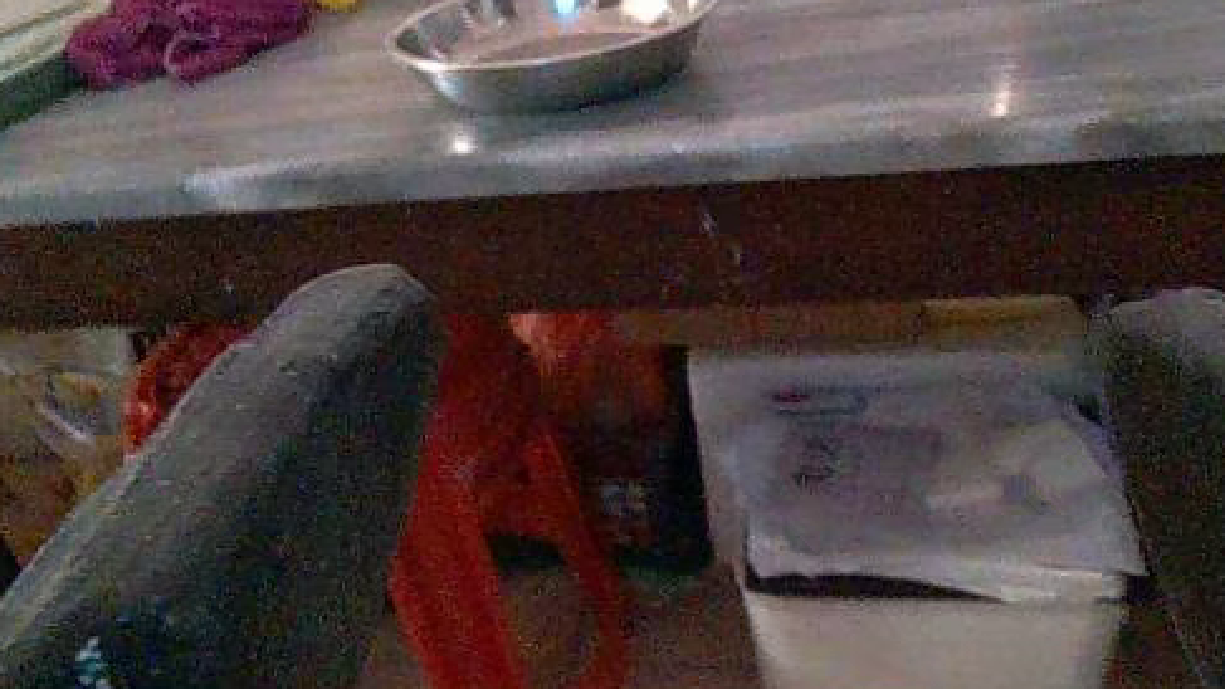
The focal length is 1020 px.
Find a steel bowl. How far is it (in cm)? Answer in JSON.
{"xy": [552, 33], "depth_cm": 52.0}
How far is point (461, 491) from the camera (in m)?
0.713
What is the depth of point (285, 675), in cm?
6.8
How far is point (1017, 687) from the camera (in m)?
0.860
